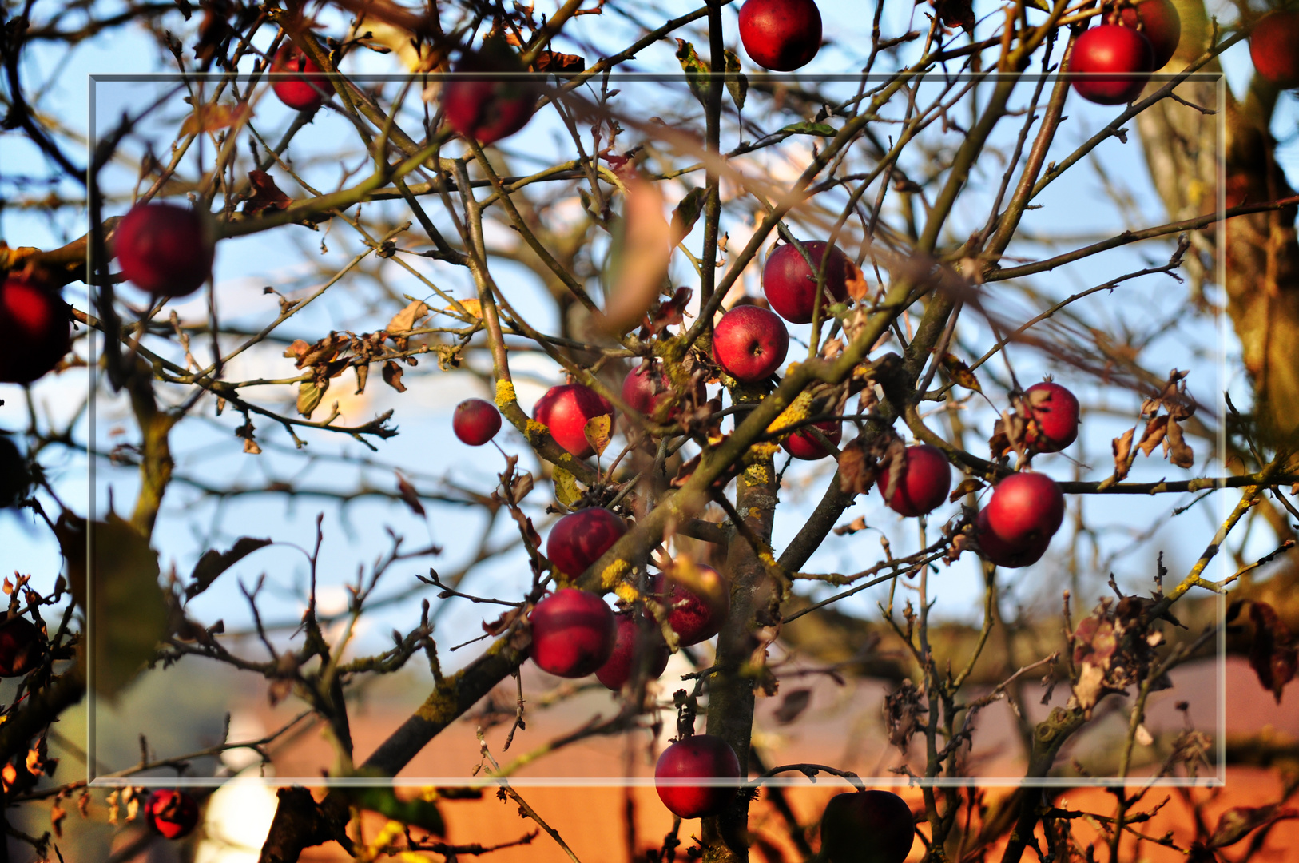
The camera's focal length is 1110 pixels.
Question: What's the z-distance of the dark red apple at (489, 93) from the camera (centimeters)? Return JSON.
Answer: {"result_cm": 65.6}

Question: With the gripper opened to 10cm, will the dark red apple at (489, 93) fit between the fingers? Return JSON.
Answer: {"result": true}

